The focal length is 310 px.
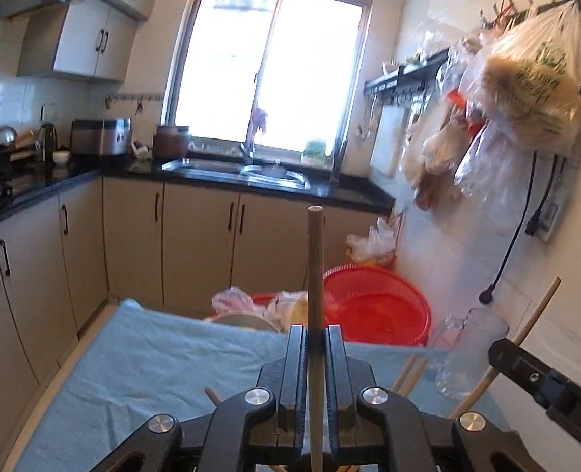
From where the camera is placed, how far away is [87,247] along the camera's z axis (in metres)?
1.305

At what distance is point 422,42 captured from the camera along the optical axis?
1246 mm

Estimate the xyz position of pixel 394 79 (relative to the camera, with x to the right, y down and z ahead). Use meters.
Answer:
(0.451, -0.709, 1.223)

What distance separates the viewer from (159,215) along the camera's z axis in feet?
4.675

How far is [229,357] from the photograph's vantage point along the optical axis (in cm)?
47.1

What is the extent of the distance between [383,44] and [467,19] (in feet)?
2.945

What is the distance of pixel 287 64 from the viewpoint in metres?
1.767

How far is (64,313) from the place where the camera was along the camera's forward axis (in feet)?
3.673

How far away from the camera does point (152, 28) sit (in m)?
1.557

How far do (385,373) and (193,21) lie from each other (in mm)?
2187

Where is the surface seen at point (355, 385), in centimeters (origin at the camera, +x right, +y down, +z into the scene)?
(1.9, 4.4, 8.5)

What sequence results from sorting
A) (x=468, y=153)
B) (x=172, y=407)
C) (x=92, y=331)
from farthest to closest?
1. (x=92, y=331)
2. (x=468, y=153)
3. (x=172, y=407)

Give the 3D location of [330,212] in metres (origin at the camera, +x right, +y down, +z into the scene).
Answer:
(0.181, -0.108, 1.431)

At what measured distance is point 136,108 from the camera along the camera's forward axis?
1.732 m

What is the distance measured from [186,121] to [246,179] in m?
0.814

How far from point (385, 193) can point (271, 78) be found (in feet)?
3.352

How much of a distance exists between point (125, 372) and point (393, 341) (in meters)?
0.710

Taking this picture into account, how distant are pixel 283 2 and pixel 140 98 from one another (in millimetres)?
1104

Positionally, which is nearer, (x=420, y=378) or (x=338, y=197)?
(x=420, y=378)

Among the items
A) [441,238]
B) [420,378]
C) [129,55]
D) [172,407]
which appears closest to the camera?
[172,407]

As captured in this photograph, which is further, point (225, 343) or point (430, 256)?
point (430, 256)

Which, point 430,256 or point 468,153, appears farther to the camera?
point 430,256

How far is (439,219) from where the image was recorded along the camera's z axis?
0.976 metres
